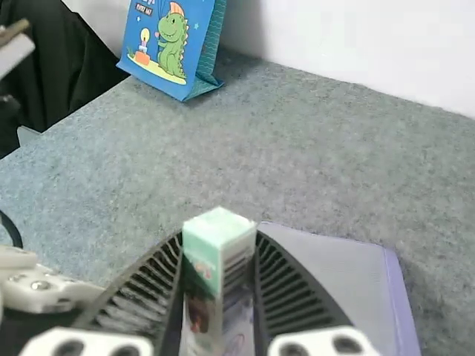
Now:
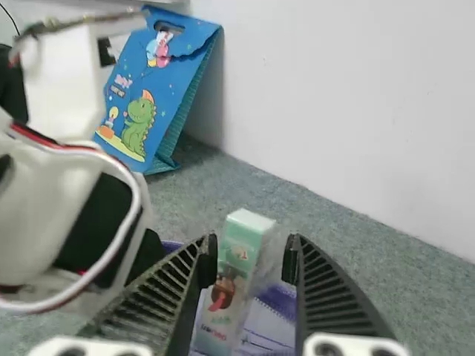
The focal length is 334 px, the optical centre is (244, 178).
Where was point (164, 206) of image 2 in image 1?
[213, 128]
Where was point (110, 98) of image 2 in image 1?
[138, 19]
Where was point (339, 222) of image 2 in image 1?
[407, 120]
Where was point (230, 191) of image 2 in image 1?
[280, 103]
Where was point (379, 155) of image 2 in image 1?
[456, 32]
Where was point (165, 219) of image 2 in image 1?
[217, 140]
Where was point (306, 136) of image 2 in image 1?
[362, 23]
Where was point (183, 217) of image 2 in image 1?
[235, 137]
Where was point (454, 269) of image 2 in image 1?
out of view
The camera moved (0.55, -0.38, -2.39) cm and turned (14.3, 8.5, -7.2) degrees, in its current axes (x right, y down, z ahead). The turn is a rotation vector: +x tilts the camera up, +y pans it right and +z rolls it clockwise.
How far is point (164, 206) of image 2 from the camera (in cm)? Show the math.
In image 1: (213, 128)
Lens distortion: small
Without the rotation = (213, 128) rotated by (-14.3, -8.5, 7.2) degrees = (164, 205)
Parallax in y = 205 - 206 = -1 px, too small to triangulate
Estimated depth: about 49.4 cm
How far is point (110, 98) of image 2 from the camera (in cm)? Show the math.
In image 1: (138, 19)
Lens distortion: small
Without the rotation = (138, 19) rotated by (-14.3, -8.5, 7.2) degrees = (108, 92)
Parallax in y = 92 - 98 = -6 px, too small to triangulate
Estimated depth: about 63.7 cm
